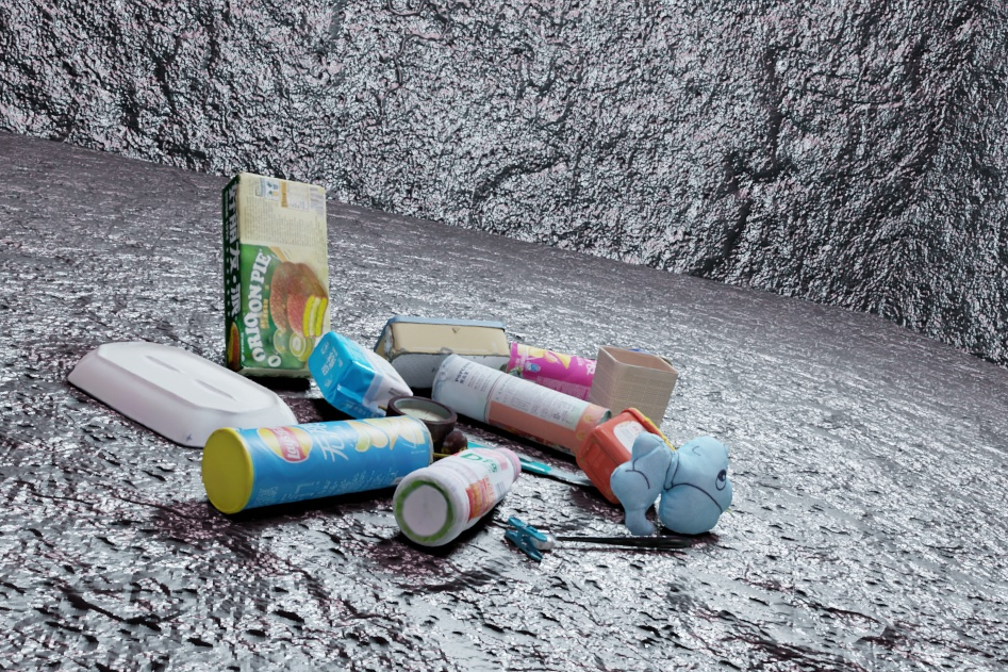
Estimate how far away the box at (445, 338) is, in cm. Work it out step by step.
Opposite edges: (374, 350), (509, 357)
True size parallel to the image plane: about 17.8 cm
Size in the image = sqrt((509 - 374)^2 + (357 - 350)^2) = 135 px
Focal length: about 980 px
Distance = focal length * true size / size in the image = 980 * 17.8 / 135 = 129.2 cm
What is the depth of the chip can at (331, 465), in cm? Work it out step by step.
Opposite edges: (201, 476), (430, 436)
True size parallel to the image plane: about 21.0 cm
Size in the image = sqrt((430 - 201)^2 + (476 - 436)^2) = 232 px
Distance = focal length * true size / size in the image = 980 * 21.0 / 232 = 88.7 cm
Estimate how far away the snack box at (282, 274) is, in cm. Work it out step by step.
Opposite edges: (273, 177), (278, 376)
True size parallel to the image plane: about 24.1 cm
Size in the image = sqrt((278 - 273)^2 + (376 - 177)^2) = 199 px
Distance = focal length * true size / size in the image = 980 * 24.1 / 199 = 118.7 cm
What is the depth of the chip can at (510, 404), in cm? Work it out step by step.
Opposite edges: (435, 375), (590, 430)
True size parallel to the image plane: about 20.2 cm
Size in the image = sqrt((590 - 435)^2 + (430 - 375)^2) = 164 px
Distance = focal length * true size / size in the image = 980 * 20.2 / 164 = 120.7 cm
